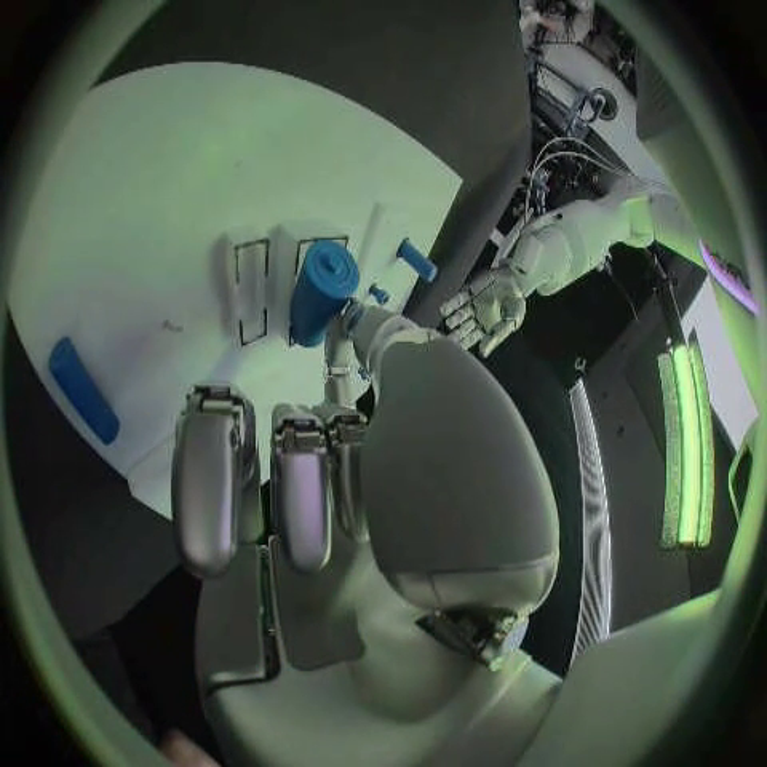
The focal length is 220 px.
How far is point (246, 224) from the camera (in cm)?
8.8
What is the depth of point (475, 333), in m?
0.349
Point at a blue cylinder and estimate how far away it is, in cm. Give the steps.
Pixel: (408, 254)
Endpoints: (399, 244), (434, 277)
Size in the image = sqrt((434 - 399)**2 + (277 - 244)**2) = 48 px
Real size ~ 4.9 cm
Depth = focal length * real size / size in the image = 220 * 4.9 / 48 = 22.5 cm
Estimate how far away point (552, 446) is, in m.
1.533
